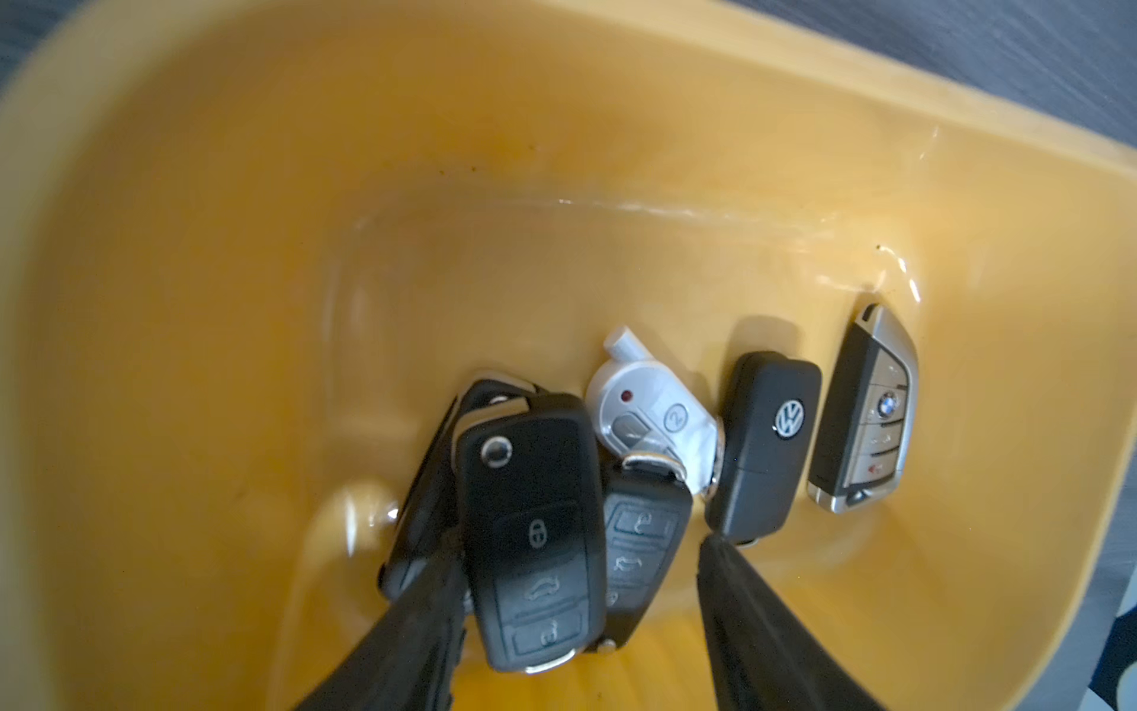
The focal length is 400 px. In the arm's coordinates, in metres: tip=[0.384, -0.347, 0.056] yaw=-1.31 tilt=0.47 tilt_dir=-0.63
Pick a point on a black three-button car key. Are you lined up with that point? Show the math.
Black three-button car key: pixel (535, 529)
Going straight down, the gripper lands at: (577, 568)
Offset right in the image ≈ -0.011 m
Offset up in the image ≈ 0.013 m
Image right, in the arm's axes = (cos(yaw), sin(yaw)) = (cos(-1.31), sin(-1.31)) = (0.258, -0.966)
Image up, in the arm's axes = (-sin(yaw), cos(yaw)) = (0.966, 0.258)
Move = offset right × image right + offset up × image up = -0.011 × (0.258, -0.966) + 0.013 × (0.966, 0.258) = (0.010, 0.014) m
New position = tip + move = (0.384, -0.347) + (0.010, 0.014) = (0.394, -0.333) m
Length of the move = √(0.010² + 0.014²) = 0.017 m
Lined up (within 0.02 m)? 0.017 < 0.02, so yes
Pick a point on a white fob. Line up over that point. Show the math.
White fob: pixel (646, 412)
Going straight down, the gripper lands at: (577, 568)
Offset right in the image ≈ 0.027 m
Offset up in the image ≈ 0.028 m
Image right, in the arm's axes = (cos(yaw), sin(yaw)) = (cos(-1.31), sin(-1.31)) = (0.258, -0.966)
Image up, in the arm's axes = (-sin(yaw), cos(yaw)) = (0.966, 0.258)
Move = offset right × image right + offset up × image up = 0.027 × (0.258, -0.966) + 0.028 × (0.966, 0.258) = (0.034, -0.019) m
New position = tip + move = (0.384, -0.347) + (0.034, -0.019) = (0.418, -0.366) m
Length of the move = √(0.034² + (-0.019)²) = 0.039 m
Already lined up (within 0.02 m)? 0.039 ≥ 0.02, so no
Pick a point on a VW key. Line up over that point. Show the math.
VW key: pixel (768, 443)
Going straight down, the gripper lands at: (577, 568)
Offset right in the image ≈ 0.071 m
Offset up in the image ≈ 0.014 m
Image right, in the arm's axes = (cos(yaw), sin(yaw)) = (cos(-1.31), sin(-1.31)) = (0.258, -0.966)
Image up, in the arm's axes = (-sin(yaw), cos(yaw)) = (0.966, 0.258)
Move = offset right × image right + offset up × image up = 0.071 × (0.258, -0.966) + 0.014 × (0.966, 0.258) = (0.032, -0.065) m
New position = tip + move = (0.384, -0.347) + (0.032, -0.065) = (0.416, -0.412) m
Length of the move = √(0.032² + (-0.065)²) = 0.072 m
Already lined up (within 0.02 m)? 0.072 ≥ 0.02, so no
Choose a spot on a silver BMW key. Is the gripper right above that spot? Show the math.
Silver BMW key: pixel (868, 418)
Going straight down, the gripper lands at: (577, 568)
Offset right in the image ≈ 0.122 m
Offset up in the image ≈ 0.014 m
Image right, in the arm's axes = (cos(yaw), sin(yaw)) = (cos(-1.31), sin(-1.31)) = (0.258, -0.966)
Image up, in the arm's axes = (-sin(yaw), cos(yaw)) = (0.966, 0.258)
Move = offset right × image right + offset up × image up = 0.122 × (0.258, -0.966) + 0.014 × (0.966, 0.258) = (0.045, -0.114) m
New position = tip + move = (0.384, -0.347) + (0.045, -0.114) = (0.429, -0.461) m
Length of the move = √(0.045² + (-0.114)²) = 0.123 m
Lined up (within 0.02 m)? 0.123 ≥ 0.02, so no
